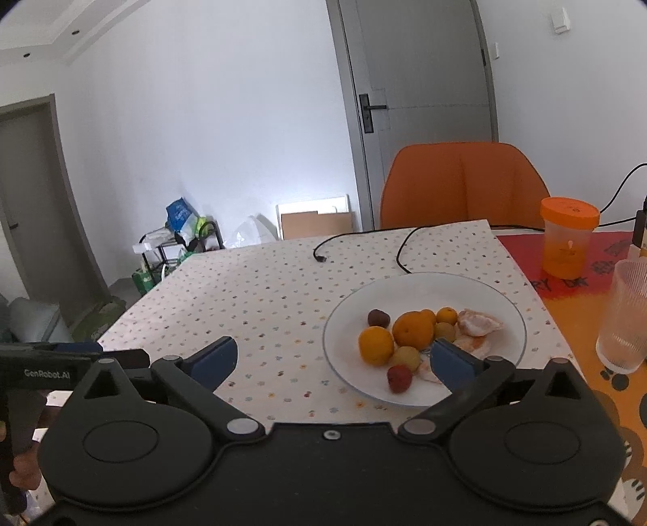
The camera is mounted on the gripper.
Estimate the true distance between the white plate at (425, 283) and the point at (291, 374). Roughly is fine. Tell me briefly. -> Looks like 0.2m.
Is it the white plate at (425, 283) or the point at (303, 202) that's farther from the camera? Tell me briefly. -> The point at (303, 202), I'd say.
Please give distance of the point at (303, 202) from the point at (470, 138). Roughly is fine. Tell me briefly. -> Straight line: 1.1m.
